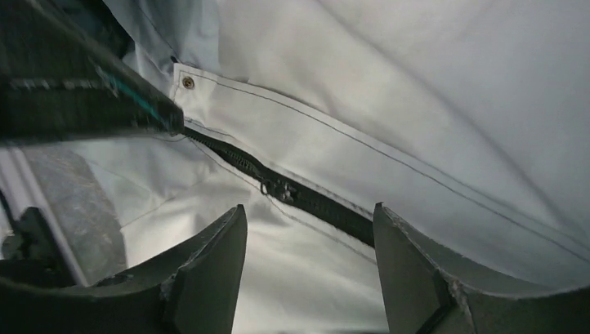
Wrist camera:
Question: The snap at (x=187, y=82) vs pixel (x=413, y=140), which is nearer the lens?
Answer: pixel (x=413, y=140)

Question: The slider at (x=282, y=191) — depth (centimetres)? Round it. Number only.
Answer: 23

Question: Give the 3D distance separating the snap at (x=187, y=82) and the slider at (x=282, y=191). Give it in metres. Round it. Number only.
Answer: 0.17

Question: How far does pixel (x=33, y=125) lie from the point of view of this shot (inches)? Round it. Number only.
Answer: 6

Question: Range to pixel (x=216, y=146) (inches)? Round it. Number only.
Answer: 12

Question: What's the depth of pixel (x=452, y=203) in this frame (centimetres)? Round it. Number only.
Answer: 19

